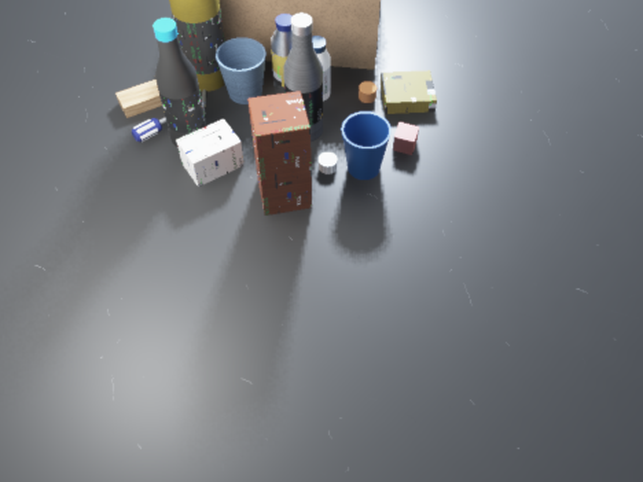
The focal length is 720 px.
Tell me the distance from the viewpoint to the cup at x=241, y=59.
Answer:
121.8 centimeters
For this image, determine the depth of the bottle at x=177, y=84.
Answer:
105.3 centimeters
Let me check the distance from the bottle at x=177, y=84 to the cup at x=241, y=59.
Answer:
19.8 centimeters
